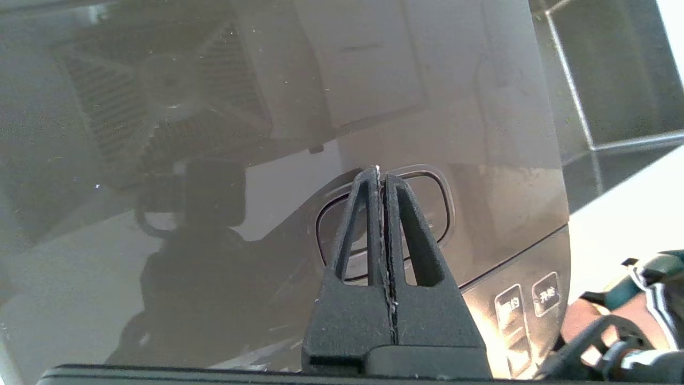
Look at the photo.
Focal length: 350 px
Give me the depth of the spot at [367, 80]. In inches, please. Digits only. 7.3
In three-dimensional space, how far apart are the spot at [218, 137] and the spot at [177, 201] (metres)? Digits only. 0.033
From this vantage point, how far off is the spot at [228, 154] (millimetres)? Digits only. 157
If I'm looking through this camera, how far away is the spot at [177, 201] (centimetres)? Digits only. 14.9
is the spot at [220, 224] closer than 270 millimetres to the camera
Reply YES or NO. YES
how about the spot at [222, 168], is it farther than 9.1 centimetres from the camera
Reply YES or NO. YES
